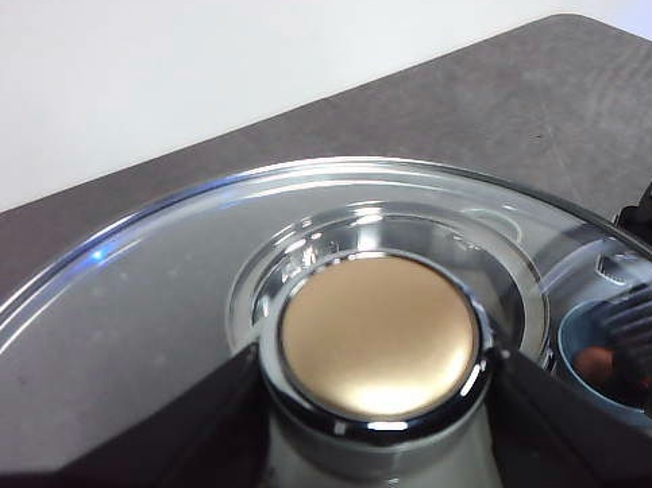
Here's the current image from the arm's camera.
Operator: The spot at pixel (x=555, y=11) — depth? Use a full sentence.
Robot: From where the picture was taken, the spot at pixel (x=555, y=11) is about 116.6 cm away.
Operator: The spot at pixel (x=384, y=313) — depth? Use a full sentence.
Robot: From where the picture was taken, the spot at pixel (x=384, y=313) is about 11.2 cm away.
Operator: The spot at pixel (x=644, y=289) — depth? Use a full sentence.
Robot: From where the picture was taken, the spot at pixel (x=644, y=289) is about 18.7 cm away.
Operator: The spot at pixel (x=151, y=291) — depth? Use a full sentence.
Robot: From where the picture was taken, the spot at pixel (x=151, y=291) is about 19.8 cm away.
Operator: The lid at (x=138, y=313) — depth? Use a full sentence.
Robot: From where the picture was taken, the lid at (x=138, y=313) is about 19.5 cm away.
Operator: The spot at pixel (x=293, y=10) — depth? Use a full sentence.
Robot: From where the picture was taken, the spot at pixel (x=293, y=10) is about 87.7 cm away.
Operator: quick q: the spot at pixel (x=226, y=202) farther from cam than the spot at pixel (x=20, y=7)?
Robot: no
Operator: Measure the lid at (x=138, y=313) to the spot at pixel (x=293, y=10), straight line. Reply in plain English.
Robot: Straight-line distance, the lid at (x=138, y=313) to the spot at pixel (x=293, y=10): 77.0 cm.
